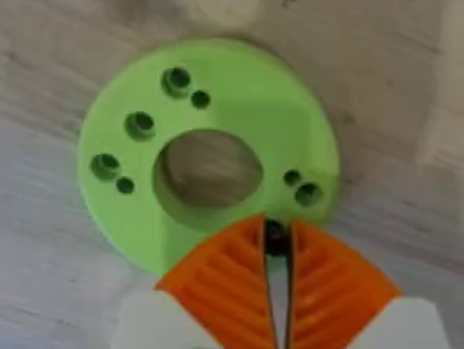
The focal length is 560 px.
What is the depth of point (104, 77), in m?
0.192
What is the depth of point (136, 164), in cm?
18.7
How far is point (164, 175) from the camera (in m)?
0.205
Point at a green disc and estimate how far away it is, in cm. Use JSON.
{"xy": [207, 85], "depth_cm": 17.5}
